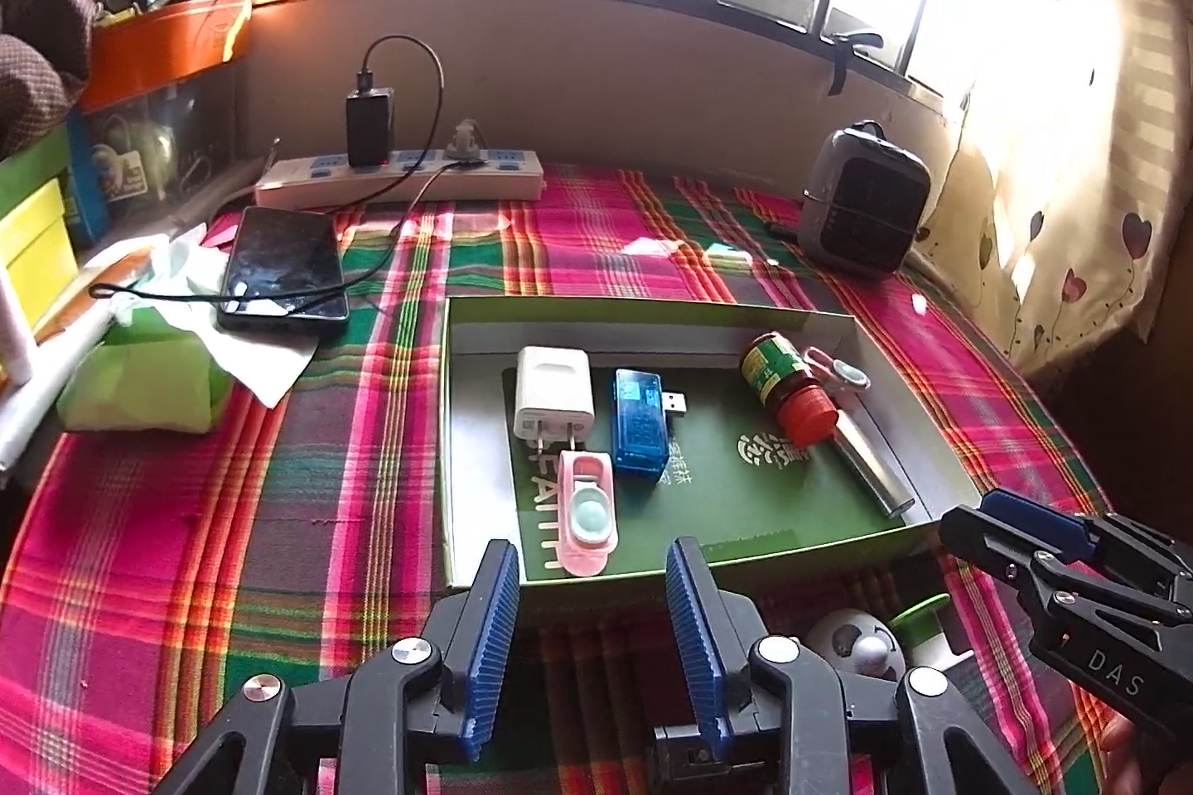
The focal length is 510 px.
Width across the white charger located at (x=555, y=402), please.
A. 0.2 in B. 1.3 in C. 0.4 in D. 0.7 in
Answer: B
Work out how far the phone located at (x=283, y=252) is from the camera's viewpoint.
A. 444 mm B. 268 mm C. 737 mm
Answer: B
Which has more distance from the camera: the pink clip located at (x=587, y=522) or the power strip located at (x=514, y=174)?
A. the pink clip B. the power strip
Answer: B
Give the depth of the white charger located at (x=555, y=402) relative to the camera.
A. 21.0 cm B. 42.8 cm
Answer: A
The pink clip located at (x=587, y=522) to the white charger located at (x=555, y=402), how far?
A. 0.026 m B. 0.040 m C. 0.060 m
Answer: C
